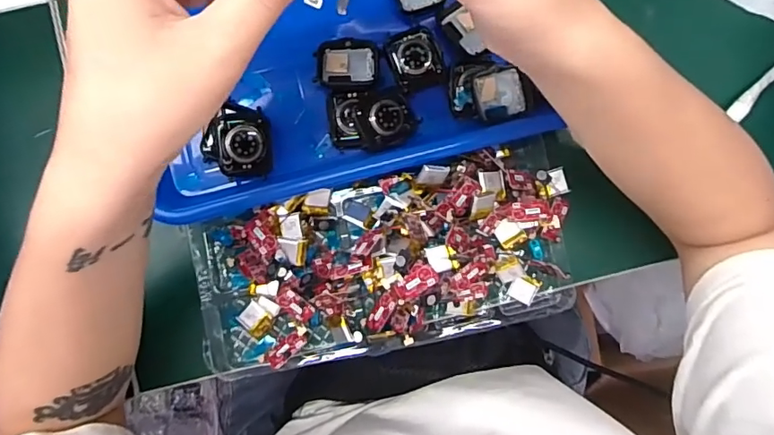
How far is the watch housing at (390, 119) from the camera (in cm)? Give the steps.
Edge pixels: (358, 129), (415, 115)
Real span: about 4.1 cm
Apparent span = sqrt((415 - 358)^2 + (129 - 115)^2) = 59 px
Focal length: about 520 px
Distance from the camera = focal length * real span / apparent span = 520 * 4.1 / 59 = 36.1 cm
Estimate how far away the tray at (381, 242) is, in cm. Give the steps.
Edge pixels: (198, 293), (570, 205)
Real span: about 26.9 cm
Apparent span = sqrt((570 - 198)^2 + (293 - 205)^2) = 382 px
Distance from the camera = focal length * real span / apparent span = 520 * 26.9 / 382 = 36.6 cm
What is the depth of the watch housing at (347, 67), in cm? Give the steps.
Edge pixels: (316, 64), (379, 64)
Real span: about 4.4 cm
Apparent span = 379 - 316 = 63 px
Distance from the camera = focal length * real span / apparent span = 520 * 4.4 / 63 = 36.3 cm
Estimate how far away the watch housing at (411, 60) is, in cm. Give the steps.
Edge pixels: (404, 32), (426, 87)
Real span: about 4.2 cm
Apparent span = sqrt((426 - 404)^2 + (87 - 32)^2) = 59 px
Distance from the camera = focal length * real span / apparent span = 520 * 4.2 / 59 = 37.0 cm
